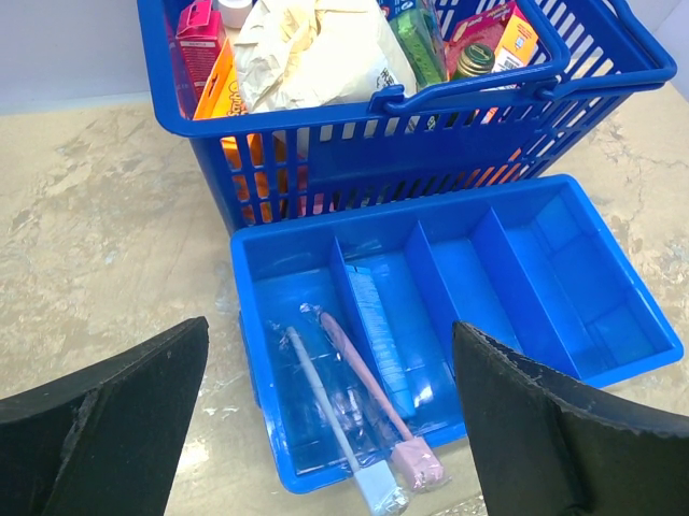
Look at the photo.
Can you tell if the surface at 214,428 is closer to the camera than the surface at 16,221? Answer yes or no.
Yes.
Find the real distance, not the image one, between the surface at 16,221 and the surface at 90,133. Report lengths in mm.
126 millimeters.
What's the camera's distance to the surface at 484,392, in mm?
112 millimeters.
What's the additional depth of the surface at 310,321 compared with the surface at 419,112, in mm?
122 millimeters.
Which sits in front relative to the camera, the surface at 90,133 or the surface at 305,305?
The surface at 305,305.
